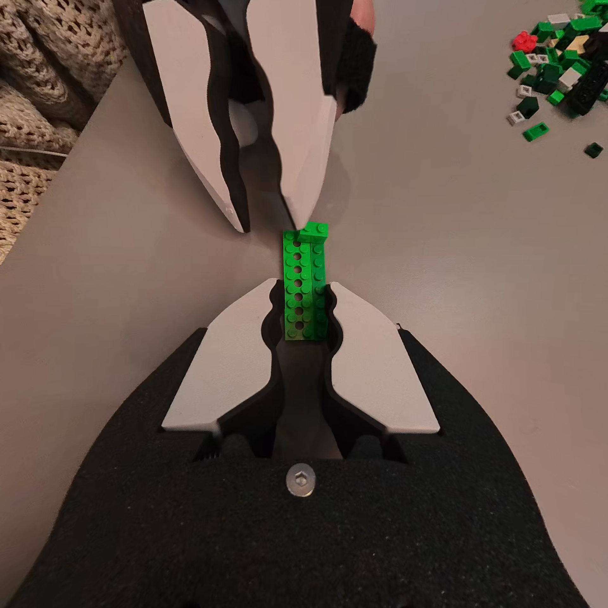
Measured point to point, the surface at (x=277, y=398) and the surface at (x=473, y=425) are 52 millimetres apart.
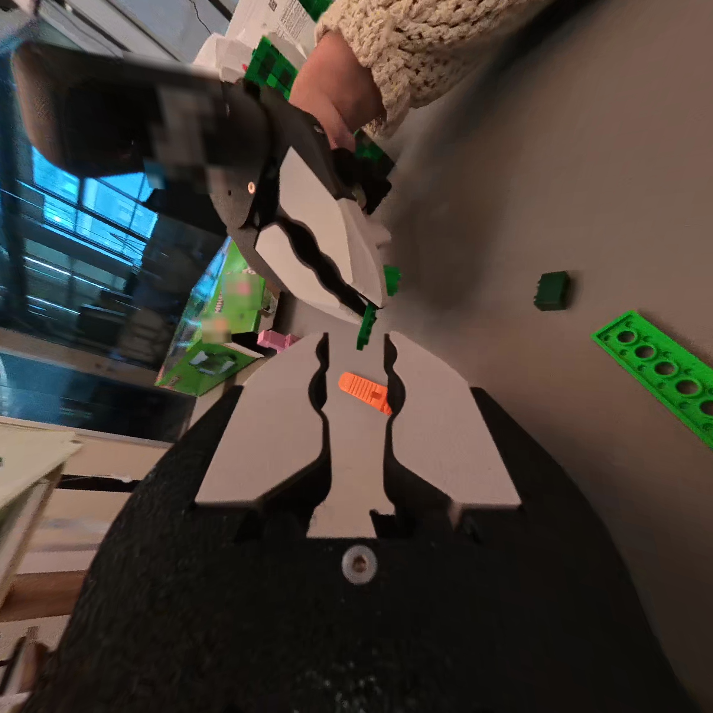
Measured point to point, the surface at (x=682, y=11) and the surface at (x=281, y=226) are 221 millimetres apart.
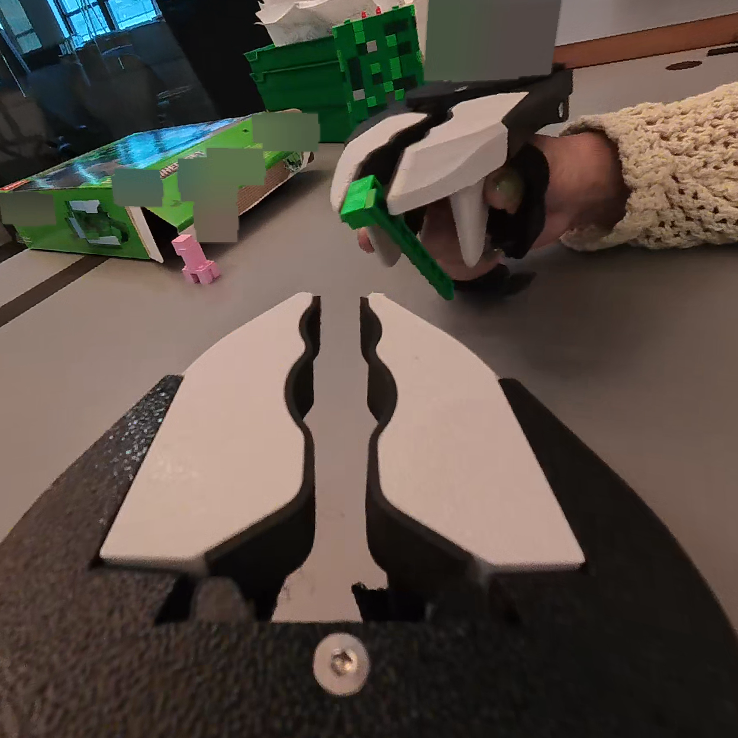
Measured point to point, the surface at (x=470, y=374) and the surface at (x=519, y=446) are 20 millimetres apart.
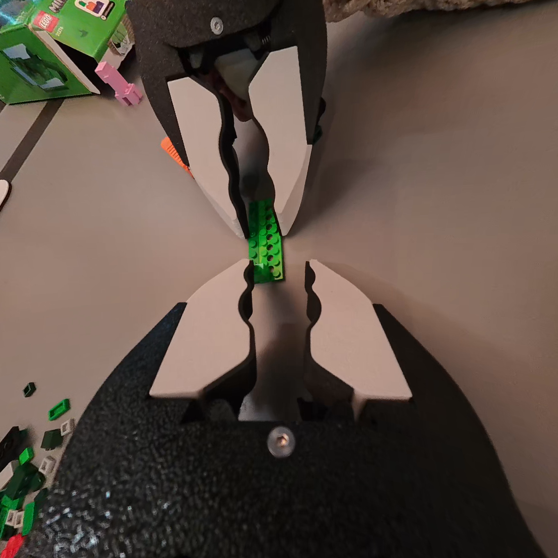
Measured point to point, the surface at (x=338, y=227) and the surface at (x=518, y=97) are 133 millimetres apart.
